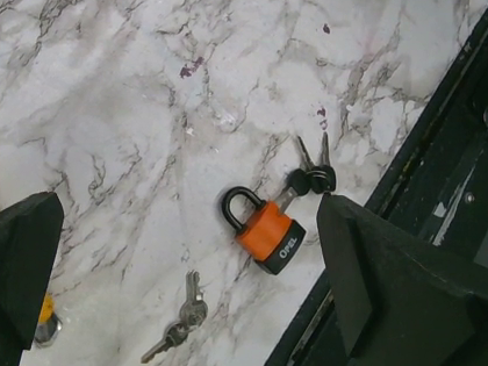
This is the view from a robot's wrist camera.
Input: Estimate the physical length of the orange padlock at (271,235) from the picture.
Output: 7.3 centimetres
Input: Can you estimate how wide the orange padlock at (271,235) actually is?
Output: 4.3 centimetres
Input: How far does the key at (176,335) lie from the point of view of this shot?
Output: 34.0 centimetres
